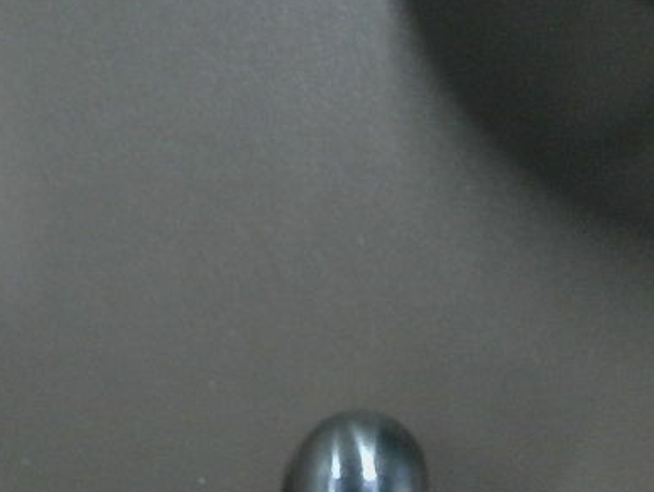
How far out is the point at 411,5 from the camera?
15.6 centimetres

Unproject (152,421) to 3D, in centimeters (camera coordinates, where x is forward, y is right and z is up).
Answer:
(15.7, -3.5, -3.5)

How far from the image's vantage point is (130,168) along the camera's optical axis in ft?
0.51

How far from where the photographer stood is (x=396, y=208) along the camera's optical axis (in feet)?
0.52

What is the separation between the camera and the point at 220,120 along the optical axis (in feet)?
0.51

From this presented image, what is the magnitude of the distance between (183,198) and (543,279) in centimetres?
7.4

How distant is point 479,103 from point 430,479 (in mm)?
76

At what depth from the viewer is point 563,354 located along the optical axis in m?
0.16

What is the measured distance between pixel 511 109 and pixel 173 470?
9.9cm

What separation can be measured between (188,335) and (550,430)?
0.07 meters

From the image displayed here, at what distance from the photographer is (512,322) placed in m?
0.16

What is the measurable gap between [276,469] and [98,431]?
36 millimetres

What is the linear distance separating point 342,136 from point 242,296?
38mm

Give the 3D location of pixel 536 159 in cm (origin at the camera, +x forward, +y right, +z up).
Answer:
(15.9, 4.2, 1.7)

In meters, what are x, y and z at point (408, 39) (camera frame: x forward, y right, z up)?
(0.156, 0.016, 0.042)

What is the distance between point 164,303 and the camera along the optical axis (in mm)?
156

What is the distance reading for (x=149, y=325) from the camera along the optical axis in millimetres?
156

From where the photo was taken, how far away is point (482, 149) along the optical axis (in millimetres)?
158
